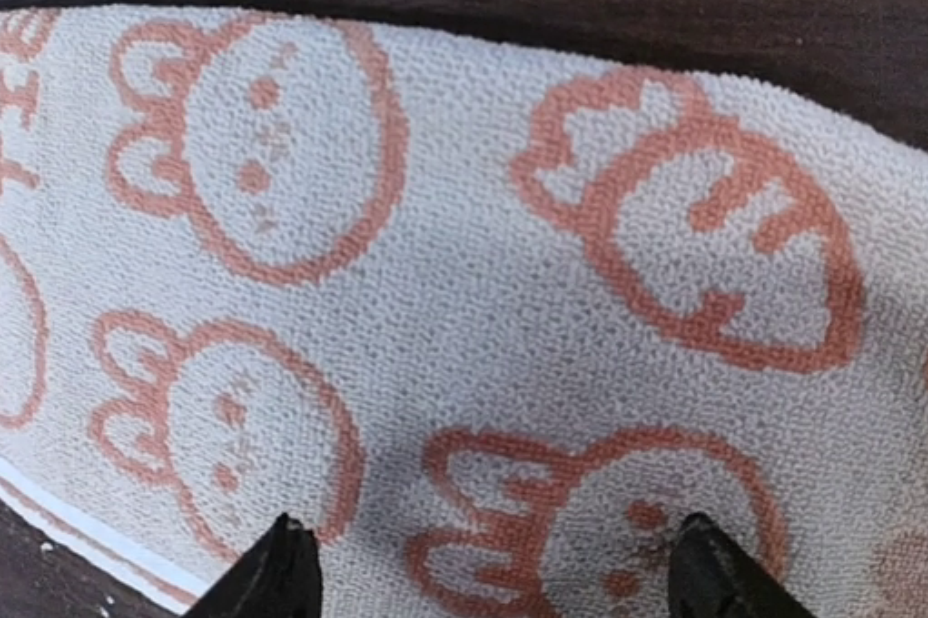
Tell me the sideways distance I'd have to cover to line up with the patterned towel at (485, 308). left 0.1 centimetres
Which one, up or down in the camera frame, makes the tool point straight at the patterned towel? up
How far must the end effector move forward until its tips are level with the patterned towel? 1.9 centimetres
